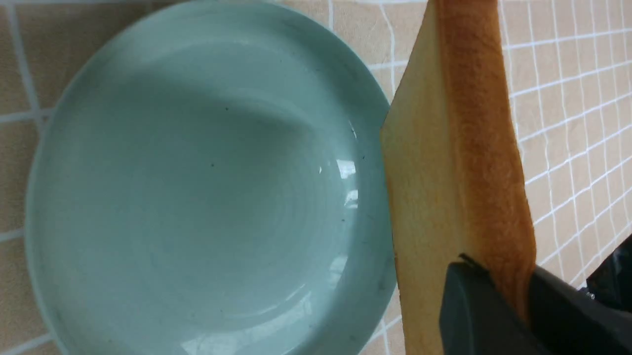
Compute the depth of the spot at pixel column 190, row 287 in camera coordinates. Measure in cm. approximately 19.3 cm
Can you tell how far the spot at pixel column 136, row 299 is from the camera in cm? approximately 17.7 cm
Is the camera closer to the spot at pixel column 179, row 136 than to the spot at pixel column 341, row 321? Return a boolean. true
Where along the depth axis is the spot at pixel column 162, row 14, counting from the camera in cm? approximately 16.5 cm
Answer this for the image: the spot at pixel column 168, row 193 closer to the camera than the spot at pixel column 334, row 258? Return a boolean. true
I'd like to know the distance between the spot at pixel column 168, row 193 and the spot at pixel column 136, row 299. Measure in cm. approximately 4.4 cm
